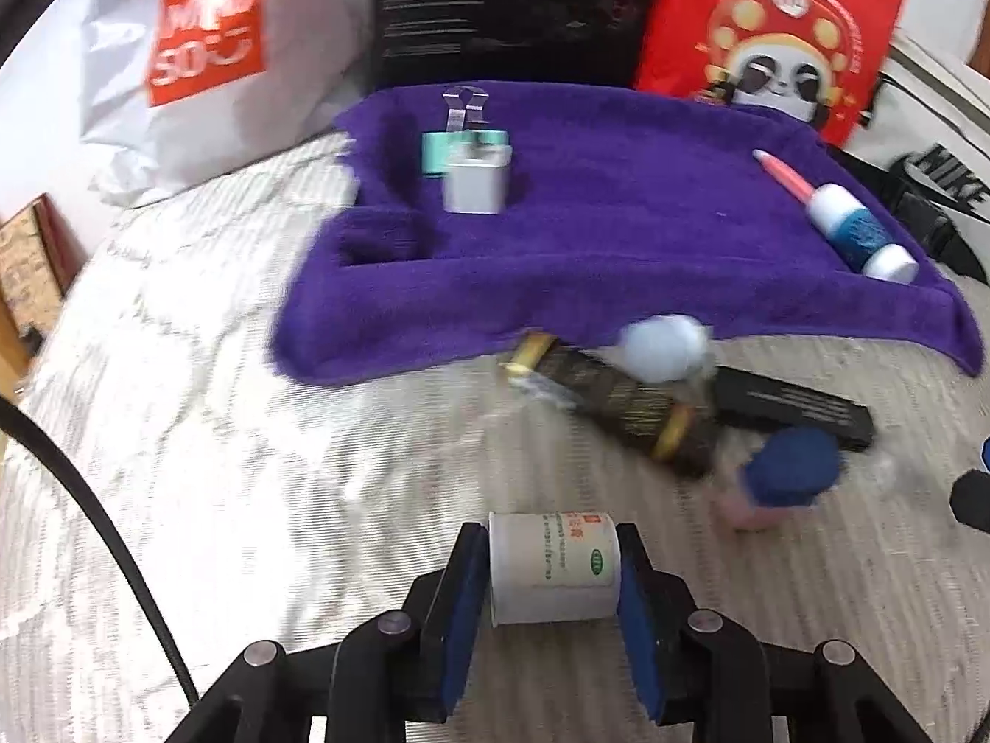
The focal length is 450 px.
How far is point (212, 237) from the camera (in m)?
0.194
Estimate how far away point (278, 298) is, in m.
0.172
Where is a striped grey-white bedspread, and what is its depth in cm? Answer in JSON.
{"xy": [260, 500], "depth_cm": 12.6}
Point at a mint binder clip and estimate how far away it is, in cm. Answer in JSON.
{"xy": [460, 133], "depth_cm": 21.1}
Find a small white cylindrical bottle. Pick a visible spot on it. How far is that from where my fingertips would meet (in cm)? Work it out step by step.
Where the fingertips would meet: pixel (546, 538), depth ≈ 13.1 cm
Small white cylindrical bottle: pixel (552, 568), depth ≈ 9.7 cm
Forward = object depth - fingertip depth = 9.7 - 13.1 = -3.4 cm
Right of the fingertips ≈ 0.2 cm
Down from the fingertips ≈ -0.2 cm
Distance = sqrt(forward^2 + right^2 + down^2) = sqrt((-3.4)^2 + 0.2^2 + (-0.2)^2) = 3.4 cm
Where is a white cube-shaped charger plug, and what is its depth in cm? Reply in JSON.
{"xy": [476, 185], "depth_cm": 18.9}
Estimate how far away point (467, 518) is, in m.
0.132
